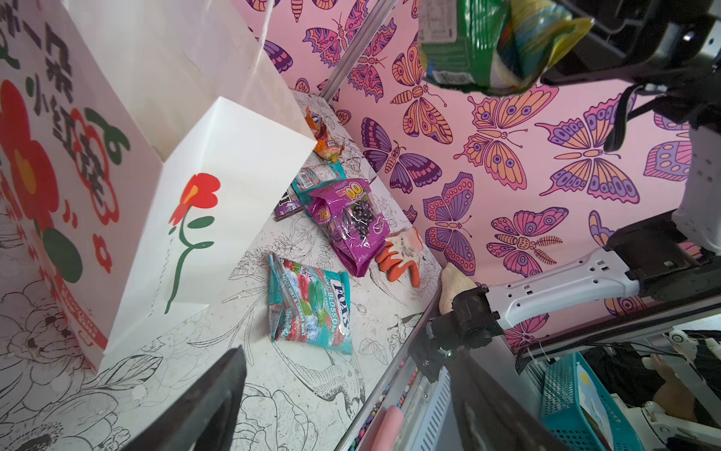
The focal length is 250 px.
- Would a small rightward step of the gripper, as seen by the wrist camera, shrink its side-to-side gap to the red flower at 199,196?
= no
- Splitting the image down the middle and listing items per half, on which half's list, right or left, does the red flower at 199,196 appear?
= left
